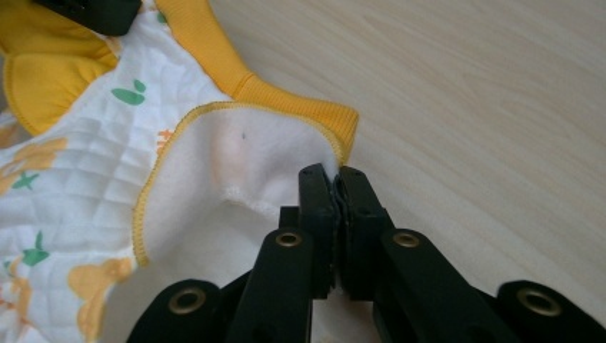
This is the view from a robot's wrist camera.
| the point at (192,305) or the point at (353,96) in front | point at (192,305) |
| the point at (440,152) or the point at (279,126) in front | point at (279,126) |
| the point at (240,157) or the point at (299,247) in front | point at (299,247) |
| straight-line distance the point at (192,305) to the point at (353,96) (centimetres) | 15.1 |
